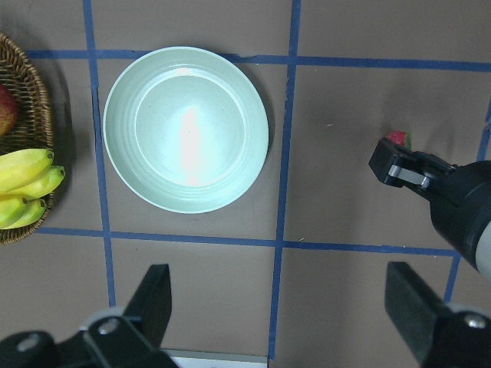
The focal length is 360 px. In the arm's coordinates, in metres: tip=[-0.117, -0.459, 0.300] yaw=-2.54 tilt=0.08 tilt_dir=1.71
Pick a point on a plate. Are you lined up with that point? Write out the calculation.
Plate: at (186, 134)
Going straight down, the gripper lands at: (274, 147)
Offset right in the picture ≈ -0.107 m
Offset up in the picture ≈ 0.019 m
Picture right, in the arm's axes = (cos(yaw), sin(yaw)) = (cos(-2.54), sin(-2.54)) = (-0.824, -0.566)
Picture up, in the arm's axes = (-sin(yaw), cos(yaw)) = (0.566, -0.824)
Move = offset right × picture right + offset up × picture up = -0.107 × (-0.824, -0.566) + 0.019 × (0.566, -0.824) = (0.099, 0.045) m
Target = tip + move = (-0.117, -0.459) + (0.099, 0.045) = (-0.018, -0.414) m
Length of the move = √(0.099² + 0.045²) = 0.109 m
Lined up (within 0.02 m)? 0.109 ≥ 0.02, so no
